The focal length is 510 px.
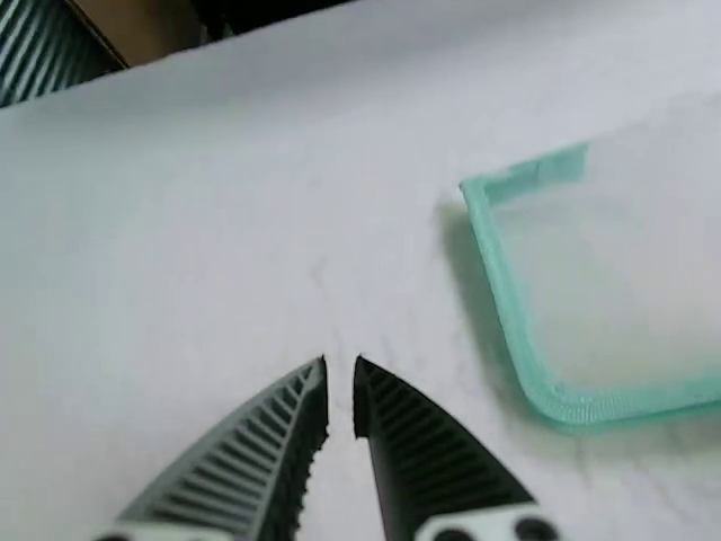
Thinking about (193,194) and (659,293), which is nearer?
(659,293)

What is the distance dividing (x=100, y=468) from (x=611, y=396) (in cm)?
22.5

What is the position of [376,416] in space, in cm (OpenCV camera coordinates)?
(0.3, 3.1, 11.1)

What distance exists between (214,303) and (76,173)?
0.190 meters

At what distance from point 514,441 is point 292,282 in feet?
0.432

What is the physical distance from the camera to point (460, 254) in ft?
0.817

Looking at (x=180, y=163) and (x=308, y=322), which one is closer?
(x=308, y=322)

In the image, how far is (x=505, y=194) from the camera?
10.13 inches

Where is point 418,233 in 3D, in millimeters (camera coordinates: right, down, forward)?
(29, -20, 262)

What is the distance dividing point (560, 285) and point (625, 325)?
1.20 inches

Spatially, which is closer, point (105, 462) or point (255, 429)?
point (255, 429)

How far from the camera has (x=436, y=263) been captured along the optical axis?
249 millimetres

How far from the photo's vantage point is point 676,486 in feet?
0.581

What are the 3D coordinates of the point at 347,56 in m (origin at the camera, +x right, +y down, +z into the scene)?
(-0.010, -0.154, 0.363)

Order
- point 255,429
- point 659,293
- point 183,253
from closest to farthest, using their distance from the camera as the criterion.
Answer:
point 255,429 < point 659,293 < point 183,253

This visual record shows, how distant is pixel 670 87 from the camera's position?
273 millimetres

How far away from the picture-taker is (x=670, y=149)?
0.802 feet

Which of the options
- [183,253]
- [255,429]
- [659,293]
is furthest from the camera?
[183,253]

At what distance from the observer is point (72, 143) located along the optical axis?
0.399 meters

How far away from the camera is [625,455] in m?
0.187

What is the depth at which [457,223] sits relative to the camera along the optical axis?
260 millimetres

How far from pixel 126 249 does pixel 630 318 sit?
27.9 cm

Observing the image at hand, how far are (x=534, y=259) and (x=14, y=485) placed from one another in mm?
274
